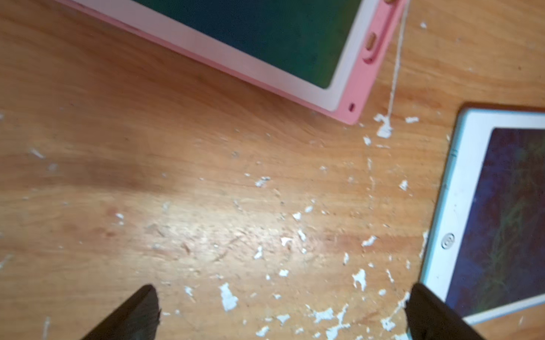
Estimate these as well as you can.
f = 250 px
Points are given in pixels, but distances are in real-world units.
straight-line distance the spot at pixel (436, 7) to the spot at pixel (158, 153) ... 172 mm
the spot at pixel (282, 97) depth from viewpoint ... 132 mm
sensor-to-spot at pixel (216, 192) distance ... 139 mm
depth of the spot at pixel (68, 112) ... 110 mm
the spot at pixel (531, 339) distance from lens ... 289 mm
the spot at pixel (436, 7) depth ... 139 mm
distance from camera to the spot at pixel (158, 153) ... 125 mm
